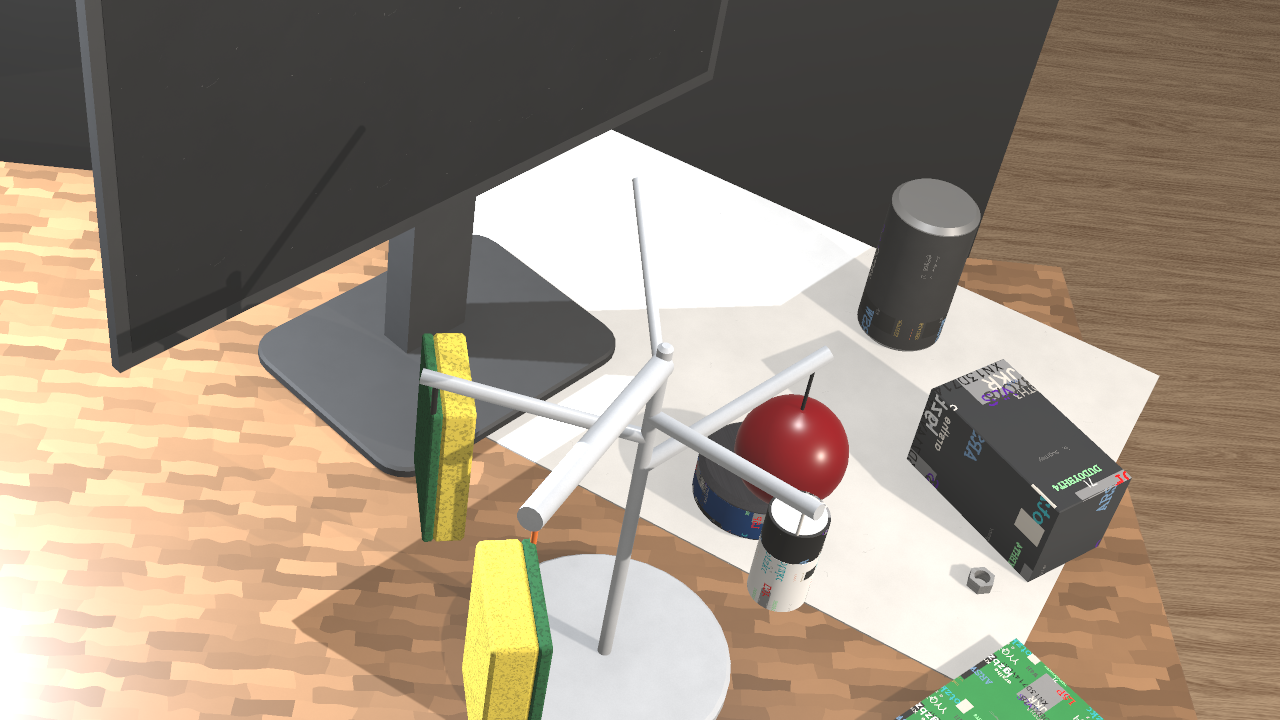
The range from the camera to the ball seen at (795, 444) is 38 inches.
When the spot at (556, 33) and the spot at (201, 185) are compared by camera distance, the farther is the spot at (556, 33).
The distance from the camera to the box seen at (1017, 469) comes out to 44 inches.
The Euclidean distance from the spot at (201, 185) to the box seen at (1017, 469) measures 22 inches.
